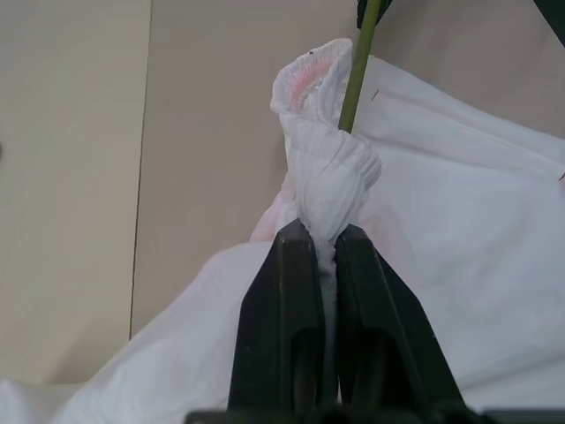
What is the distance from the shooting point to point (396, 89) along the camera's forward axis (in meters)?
0.25

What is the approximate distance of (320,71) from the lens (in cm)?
14.4

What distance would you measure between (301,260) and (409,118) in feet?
0.66

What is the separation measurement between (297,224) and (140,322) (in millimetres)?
227

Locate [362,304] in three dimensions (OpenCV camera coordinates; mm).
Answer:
(15, 17, 63)

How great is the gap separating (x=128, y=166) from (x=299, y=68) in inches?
9.55

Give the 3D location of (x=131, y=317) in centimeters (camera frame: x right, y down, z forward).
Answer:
(-11.6, 8.0, 26.7)

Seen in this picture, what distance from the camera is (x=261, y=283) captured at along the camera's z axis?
69mm

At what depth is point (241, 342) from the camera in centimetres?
6.1

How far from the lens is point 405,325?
62 millimetres

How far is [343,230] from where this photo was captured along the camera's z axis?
79 millimetres

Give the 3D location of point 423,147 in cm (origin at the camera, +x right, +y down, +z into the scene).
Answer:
(9.5, -4.4, 23.6)

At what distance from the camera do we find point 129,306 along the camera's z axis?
27.2 centimetres

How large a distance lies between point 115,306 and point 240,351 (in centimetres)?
25.5

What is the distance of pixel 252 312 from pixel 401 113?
0.22m

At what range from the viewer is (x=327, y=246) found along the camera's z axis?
0.08m

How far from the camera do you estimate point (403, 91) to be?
245 mm

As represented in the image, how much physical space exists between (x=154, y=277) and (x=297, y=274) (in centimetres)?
23.4
